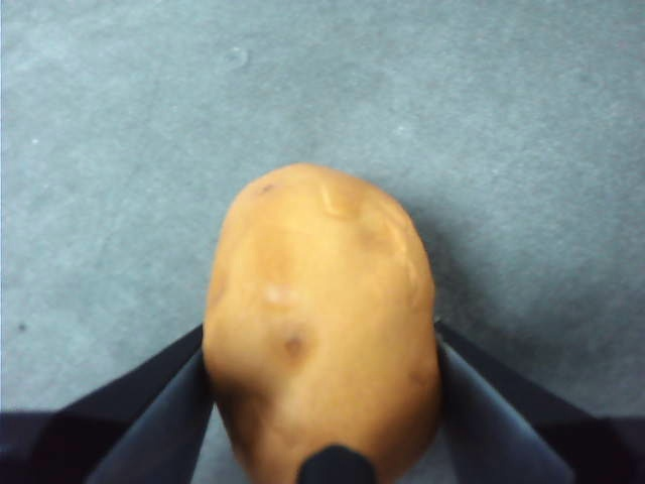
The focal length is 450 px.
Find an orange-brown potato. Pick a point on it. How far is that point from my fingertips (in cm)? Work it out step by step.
Where the fingertips would meet: at (334, 349), depth ~ 12.3 cm
Orange-brown potato: at (323, 323), depth ~ 8.5 cm
Ahead = object depth - fingertip depth = 8.5 - 12.3 = -3.8 cm
Right of the fingertips ~ -0.2 cm
Down from the fingertips ~ -1.4 cm
Straight-line distance = sqrt(ahead**2 + right**2 + down**2) = sqrt((-3.8)**2 + (-0.2)**2 + (-1.4)**2) = 4.1 cm
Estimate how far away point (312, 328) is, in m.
0.085
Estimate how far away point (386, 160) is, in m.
0.180
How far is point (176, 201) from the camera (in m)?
0.194
